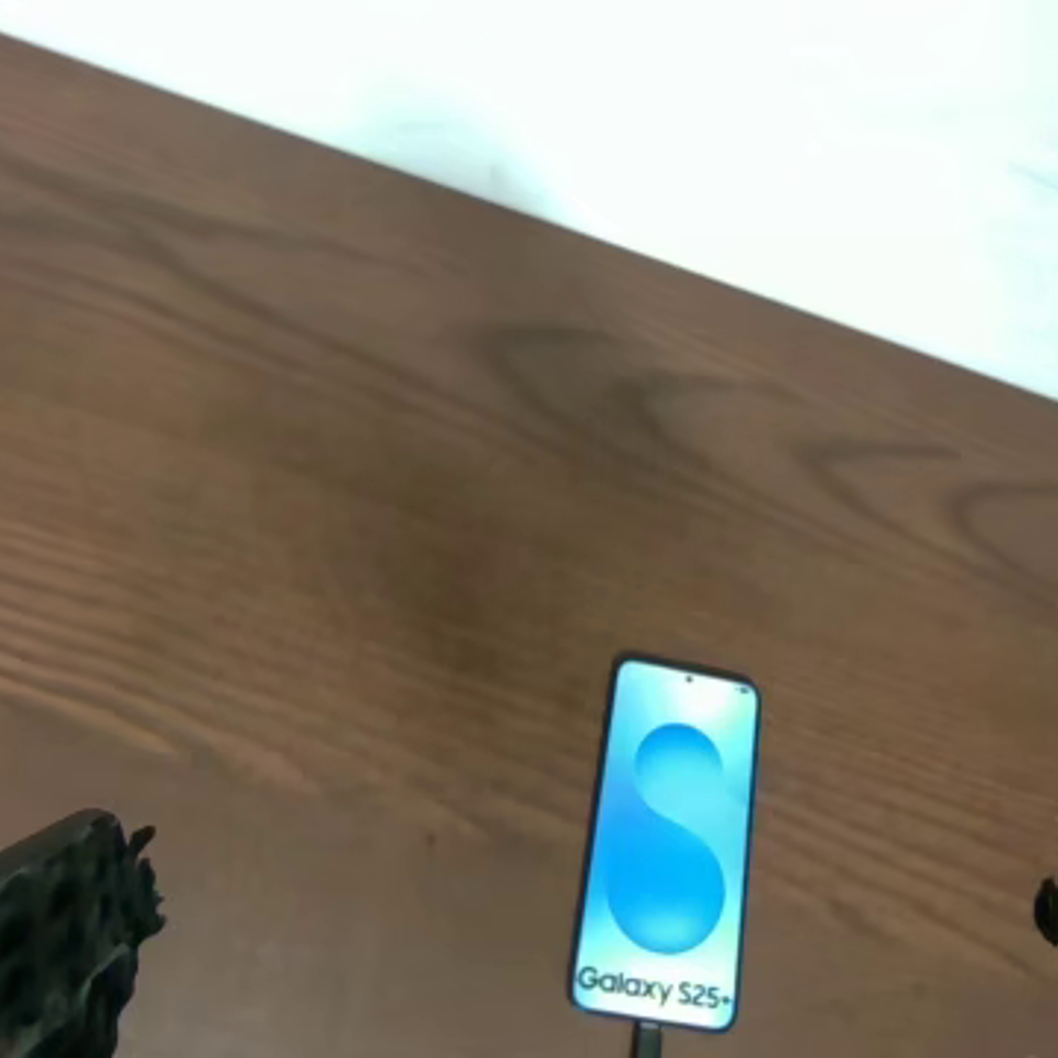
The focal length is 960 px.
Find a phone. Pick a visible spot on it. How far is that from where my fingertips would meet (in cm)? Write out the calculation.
Where the fingertips would meet: pixel (583, 867), depth ~ 9.5 cm
Phone: pixel (674, 803), depth ~ 44.5 cm
Ahead = object depth - fingertip depth = 44.5 - 9.5 = 35.0 cm
Right of the fingertips ~ 3.9 cm
Down from the fingertips ~ 9.4 cm
Straight-line distance = sqrt(ahead**2 + right**2 + down**2) = sqrt(35.0**2 + 3.9**2 + 9.4**2) = 36.4 cm
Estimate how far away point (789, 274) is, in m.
0.580
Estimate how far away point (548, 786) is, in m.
0.443
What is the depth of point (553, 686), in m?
0.464
